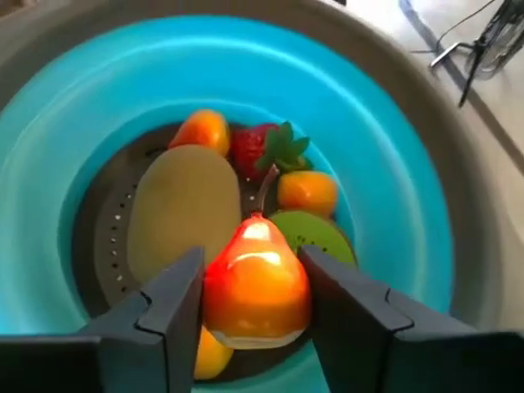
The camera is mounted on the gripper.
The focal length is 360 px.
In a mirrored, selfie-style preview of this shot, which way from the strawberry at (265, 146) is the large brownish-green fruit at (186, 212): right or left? right
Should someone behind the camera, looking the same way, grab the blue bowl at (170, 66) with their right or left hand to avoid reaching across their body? left
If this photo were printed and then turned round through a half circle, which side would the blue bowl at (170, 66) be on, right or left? right
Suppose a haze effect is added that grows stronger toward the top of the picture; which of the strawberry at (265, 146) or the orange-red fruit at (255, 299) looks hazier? the strawberry
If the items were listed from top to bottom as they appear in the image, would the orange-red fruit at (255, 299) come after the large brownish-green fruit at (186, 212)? yes
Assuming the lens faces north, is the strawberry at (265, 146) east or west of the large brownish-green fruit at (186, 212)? east
